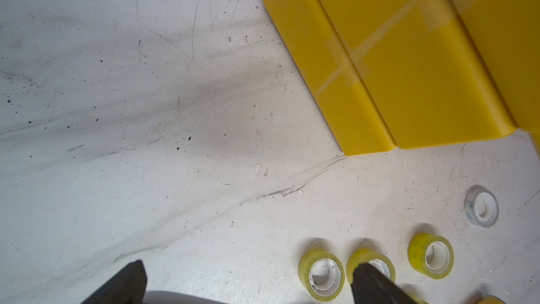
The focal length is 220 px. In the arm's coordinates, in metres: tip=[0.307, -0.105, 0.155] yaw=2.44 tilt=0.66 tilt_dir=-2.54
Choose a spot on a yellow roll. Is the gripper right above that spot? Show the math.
Yellow roll: pixel (429, 252)
Going straight down, the gripper lands at: (225, 225)
Error right in the picture ≈ 0.254 m
Error up in the picture ≈ -0.038 m
Picture right, in the arm's axes = (cos(yaw), sin(yaw)) = (cos(2.44), sin(2.44)) = (-0.764, 0.645)
Picture up, in the arm's axes = (-sin(yaw), cos(yaw)) = (-0.645, -0.764)
Move = error right · picture right + error up · picture up = 0.254 · (-0.764, 0.645) + (-0.038) · (-0.645, -0.764) = (-0.170, 0.193) m
Target = tip + move = (0.307, -0.105) + (-0.170, 0.193) = (0.137, 0.088) m
Length of the move = √((-0.170)² + 0.193²) = 0.257 m
Lined up (within 0.02 m)? 0.257 ≥ 0.02, so no
